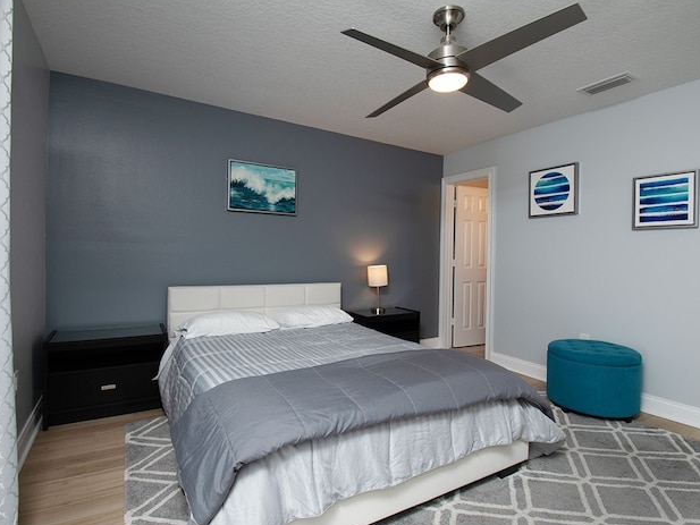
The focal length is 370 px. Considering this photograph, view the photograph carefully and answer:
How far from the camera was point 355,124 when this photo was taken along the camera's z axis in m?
3.86

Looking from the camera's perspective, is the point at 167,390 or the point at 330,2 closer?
the point at 330,2

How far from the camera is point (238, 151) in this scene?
3.60 metres

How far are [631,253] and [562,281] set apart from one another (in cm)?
65

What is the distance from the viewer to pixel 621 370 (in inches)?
110

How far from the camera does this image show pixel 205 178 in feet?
11.3

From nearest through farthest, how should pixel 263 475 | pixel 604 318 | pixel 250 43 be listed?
pixel 263 475
pixel 250 43
pixel 604 318

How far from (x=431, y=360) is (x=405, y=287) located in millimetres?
2578

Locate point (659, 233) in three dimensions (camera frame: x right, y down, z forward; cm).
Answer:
(250, -24, 300)

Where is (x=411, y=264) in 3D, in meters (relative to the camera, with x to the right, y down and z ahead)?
(0.79, 0.03, 4.77)

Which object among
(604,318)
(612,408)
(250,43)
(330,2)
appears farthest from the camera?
(604,318)

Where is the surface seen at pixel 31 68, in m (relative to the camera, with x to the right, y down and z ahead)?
(-2.01, -1.22, 2.33)

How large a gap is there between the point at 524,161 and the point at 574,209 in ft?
2.54

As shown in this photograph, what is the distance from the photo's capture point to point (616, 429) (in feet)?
8.98

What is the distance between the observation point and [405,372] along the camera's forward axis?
1962 millimetres

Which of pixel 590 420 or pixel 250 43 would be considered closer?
pixel 250 43

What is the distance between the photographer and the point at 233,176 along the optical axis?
3566mm

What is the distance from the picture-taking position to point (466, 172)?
4.64 m

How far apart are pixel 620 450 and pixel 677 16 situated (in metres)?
2.62

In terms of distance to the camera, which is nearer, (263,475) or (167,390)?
(263,475)

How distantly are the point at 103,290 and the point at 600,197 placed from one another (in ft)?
14.4

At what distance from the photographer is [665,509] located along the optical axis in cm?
187

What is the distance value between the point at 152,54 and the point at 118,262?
1645mm
